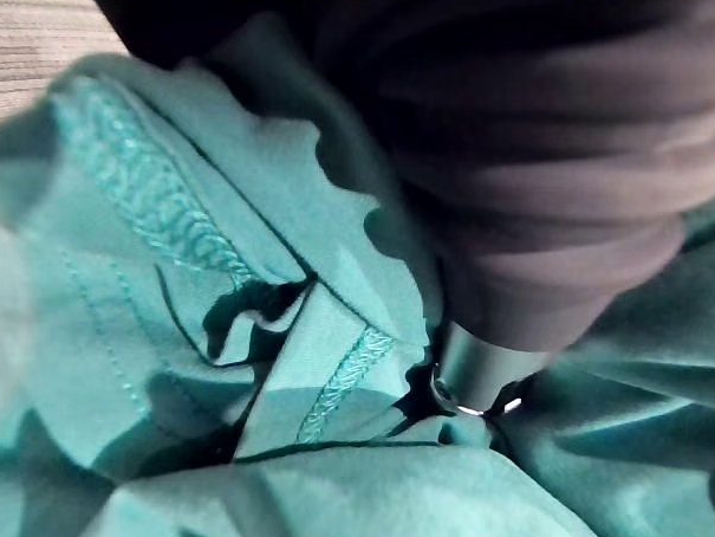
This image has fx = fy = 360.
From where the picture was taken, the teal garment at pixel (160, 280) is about 7.1 centimetres away.
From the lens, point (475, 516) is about 7.9 centimetres away.
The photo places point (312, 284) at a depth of 7.2 centimetres.
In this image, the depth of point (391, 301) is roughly 7.5 centimetres.
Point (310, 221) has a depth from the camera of 7.0 centimetres.
